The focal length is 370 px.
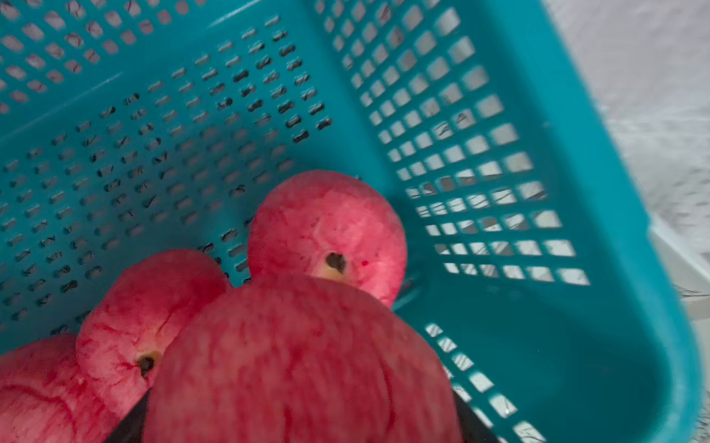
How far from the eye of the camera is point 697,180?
0.181m

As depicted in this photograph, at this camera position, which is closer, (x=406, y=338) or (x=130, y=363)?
(x=406, y=338)

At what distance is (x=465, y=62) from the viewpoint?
0.130 m

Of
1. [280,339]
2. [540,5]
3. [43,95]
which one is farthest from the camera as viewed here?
[43,95]

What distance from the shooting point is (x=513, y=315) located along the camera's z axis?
0.169 m

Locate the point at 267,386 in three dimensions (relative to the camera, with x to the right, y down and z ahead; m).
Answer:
(-0.016, 0.026, 0.063)

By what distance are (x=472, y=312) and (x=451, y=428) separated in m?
0.120

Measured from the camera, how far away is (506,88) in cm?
12.4

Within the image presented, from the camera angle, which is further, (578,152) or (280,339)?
(578,152)

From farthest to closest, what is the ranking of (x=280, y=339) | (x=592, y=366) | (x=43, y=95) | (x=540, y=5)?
(x=43, y=95) > (x=592, y=366) > (x=540, y=5) > (x=280, y=339)

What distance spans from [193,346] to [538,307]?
0.450 ft

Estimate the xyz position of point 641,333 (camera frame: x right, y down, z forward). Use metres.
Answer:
(0.084, 0.031, 0.126)

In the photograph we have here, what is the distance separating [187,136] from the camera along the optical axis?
0.620ft

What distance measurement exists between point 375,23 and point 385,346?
0.425 feet

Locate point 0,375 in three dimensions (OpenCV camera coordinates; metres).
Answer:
(-0.142, 0.058, 0.131)

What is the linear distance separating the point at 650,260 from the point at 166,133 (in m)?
0.207

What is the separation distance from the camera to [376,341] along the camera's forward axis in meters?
0.074

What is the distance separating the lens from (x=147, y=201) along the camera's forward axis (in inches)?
7.37

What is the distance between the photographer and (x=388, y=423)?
67mm

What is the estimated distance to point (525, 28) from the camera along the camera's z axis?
114 millimetres

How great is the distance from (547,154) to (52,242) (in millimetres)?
230

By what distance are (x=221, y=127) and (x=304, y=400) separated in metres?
0.163

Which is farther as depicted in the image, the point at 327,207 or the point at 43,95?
the point at 43,95
